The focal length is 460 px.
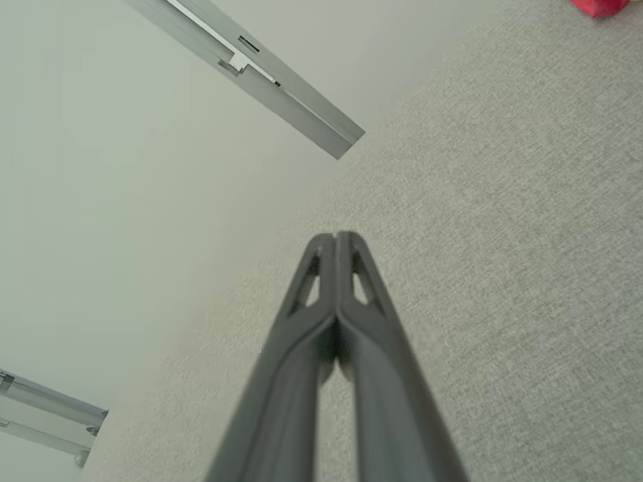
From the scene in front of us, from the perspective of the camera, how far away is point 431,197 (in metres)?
0.296

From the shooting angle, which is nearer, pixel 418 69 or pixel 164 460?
pixel 164 460

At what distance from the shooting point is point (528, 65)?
0.950 ft

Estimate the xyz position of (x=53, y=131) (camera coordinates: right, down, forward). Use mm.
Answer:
(-464, -190, 787)

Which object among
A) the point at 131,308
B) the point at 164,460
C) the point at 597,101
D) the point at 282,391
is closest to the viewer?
the point at 282,391

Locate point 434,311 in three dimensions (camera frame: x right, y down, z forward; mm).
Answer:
(60, 37, 245)

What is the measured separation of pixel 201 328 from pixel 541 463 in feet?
1.320

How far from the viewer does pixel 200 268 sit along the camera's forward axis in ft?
3.228

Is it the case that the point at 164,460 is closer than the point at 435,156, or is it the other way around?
the point at 435,156

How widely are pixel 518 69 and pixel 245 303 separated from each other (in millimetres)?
307

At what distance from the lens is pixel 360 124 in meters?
0.775

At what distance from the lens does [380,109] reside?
759 mm

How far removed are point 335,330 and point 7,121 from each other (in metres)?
0.910

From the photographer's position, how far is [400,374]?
0.069 m

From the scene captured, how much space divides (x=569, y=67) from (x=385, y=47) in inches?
19.10

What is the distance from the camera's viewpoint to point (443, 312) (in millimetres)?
239

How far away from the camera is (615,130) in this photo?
21.2 centimetres

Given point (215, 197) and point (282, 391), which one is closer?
point (282, 391)

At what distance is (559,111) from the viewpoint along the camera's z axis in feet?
0.805

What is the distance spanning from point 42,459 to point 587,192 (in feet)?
4.638

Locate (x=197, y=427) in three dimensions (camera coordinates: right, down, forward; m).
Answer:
(-0.102, 0.154, 0.393)

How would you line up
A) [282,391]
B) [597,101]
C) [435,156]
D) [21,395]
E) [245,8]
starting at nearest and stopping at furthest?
[282,391], [597,101], [435,156], [245,8], [21,395]

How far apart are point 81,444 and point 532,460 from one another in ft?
4.434
